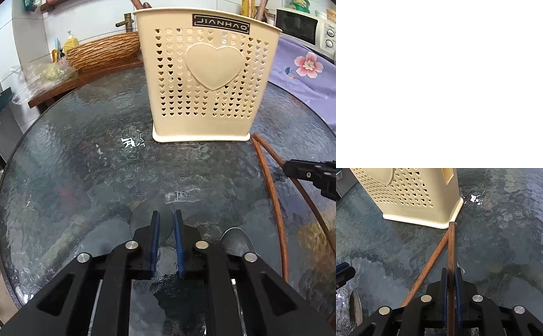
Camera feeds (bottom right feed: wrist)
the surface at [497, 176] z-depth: 21 centimeters.
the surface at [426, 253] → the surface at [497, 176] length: 19 centimeters.
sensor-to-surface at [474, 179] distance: 22 centimeters.
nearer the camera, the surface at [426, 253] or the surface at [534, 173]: The surface at [426, 253].
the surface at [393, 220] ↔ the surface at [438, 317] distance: 18 centimeters.
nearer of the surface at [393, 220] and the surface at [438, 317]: The surface at [438, 317].
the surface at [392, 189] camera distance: 15 centimeters.
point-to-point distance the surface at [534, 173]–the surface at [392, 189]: 27 centimeters.
